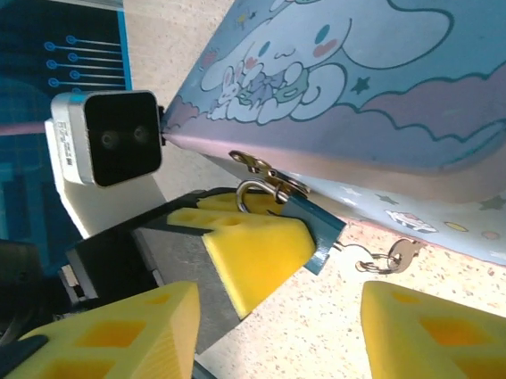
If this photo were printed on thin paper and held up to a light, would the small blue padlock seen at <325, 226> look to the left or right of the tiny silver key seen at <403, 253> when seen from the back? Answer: right
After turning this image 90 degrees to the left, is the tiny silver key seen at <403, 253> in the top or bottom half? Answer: top
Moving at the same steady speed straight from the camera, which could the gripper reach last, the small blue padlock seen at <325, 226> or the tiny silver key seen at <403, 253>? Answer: the tiny silver key
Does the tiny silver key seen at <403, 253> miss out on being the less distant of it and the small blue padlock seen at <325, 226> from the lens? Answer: yes
